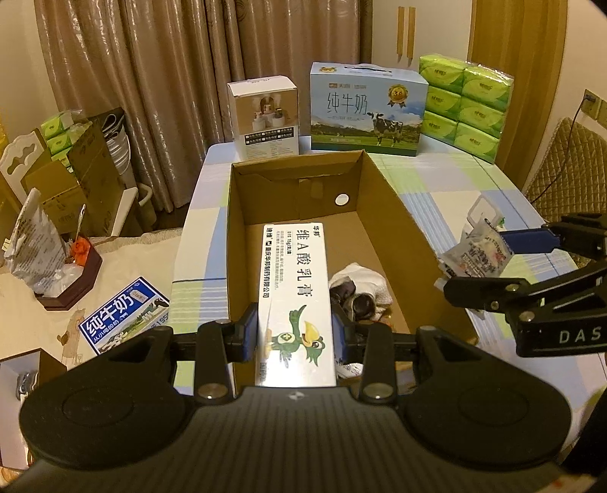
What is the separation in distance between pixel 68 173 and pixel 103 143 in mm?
352

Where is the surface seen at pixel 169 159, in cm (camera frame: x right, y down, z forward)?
(-74.8, -48.2, 150.1)

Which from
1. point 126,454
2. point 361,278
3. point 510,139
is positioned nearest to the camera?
point 126,454

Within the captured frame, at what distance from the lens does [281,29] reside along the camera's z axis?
3.644 ft

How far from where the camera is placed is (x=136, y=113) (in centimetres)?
123.4

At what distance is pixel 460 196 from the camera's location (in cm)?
54.6

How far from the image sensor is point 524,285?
3.92 inches

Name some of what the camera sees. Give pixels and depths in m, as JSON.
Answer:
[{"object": "open cardboard box", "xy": [383, 212], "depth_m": 0.391}, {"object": "blue milk carton", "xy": [366, 110], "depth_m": 0.590}, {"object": "packet", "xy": [476, 254], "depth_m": 0.156}, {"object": "long white ointment box", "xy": [294, 292], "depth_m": 0.147}, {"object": "small white carton", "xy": [264, 114], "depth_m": 0.541}]

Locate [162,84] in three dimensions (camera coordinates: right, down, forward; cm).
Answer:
(-71.3, -83.5, 122.1)

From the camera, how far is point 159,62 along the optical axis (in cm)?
112.9

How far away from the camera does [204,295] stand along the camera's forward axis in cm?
40.1

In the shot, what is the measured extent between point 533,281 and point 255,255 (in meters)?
0.507

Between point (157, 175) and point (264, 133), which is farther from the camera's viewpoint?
point (157, 175)

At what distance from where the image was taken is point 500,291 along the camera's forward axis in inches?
4.44

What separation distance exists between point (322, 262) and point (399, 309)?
258mm

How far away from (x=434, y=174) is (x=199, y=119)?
50.24 inches

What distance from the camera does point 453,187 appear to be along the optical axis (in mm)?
568

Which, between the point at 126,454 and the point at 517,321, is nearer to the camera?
the point at 126,454
